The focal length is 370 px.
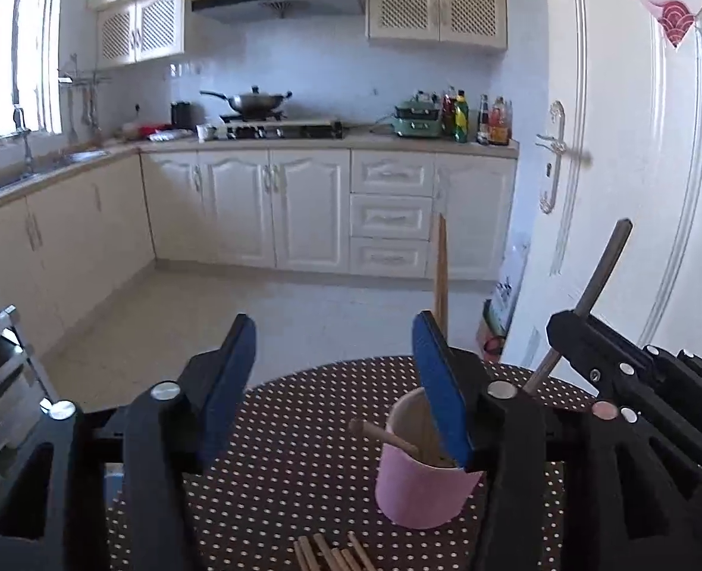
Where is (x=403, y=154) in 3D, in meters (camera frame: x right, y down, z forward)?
(0.247, -0.595, 1.609)

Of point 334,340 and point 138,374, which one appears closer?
point 138,374

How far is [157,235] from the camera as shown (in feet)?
6.426

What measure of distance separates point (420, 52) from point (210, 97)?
133.3cm

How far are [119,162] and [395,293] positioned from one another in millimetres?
1593

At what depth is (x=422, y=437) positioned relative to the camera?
243mm

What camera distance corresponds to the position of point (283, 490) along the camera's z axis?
0.293 m

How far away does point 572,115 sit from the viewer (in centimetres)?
58.2

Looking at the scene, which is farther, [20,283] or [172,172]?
[172,172]

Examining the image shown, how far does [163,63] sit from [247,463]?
2518mm

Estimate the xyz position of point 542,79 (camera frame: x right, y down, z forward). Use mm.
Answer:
(820, -820, 1214)

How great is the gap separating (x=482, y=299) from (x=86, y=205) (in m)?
1.989

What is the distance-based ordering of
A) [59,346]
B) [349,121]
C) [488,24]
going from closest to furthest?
[59,346], [488,24], [349,121]

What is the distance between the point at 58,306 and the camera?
4.019ft

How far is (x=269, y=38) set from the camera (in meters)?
1.792

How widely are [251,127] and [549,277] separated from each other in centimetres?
163.0

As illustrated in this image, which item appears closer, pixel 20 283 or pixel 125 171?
pixel 20 283

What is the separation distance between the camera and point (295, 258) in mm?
1939

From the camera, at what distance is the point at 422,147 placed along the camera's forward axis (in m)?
1.593

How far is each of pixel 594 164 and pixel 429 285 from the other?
139.0cm

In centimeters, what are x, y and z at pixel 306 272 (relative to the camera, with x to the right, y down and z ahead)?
(-24.1, -6.6, 197.8)

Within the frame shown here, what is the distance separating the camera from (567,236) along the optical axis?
26.55 inches

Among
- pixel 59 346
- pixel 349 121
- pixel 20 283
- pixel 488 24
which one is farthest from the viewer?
pixel 349 121
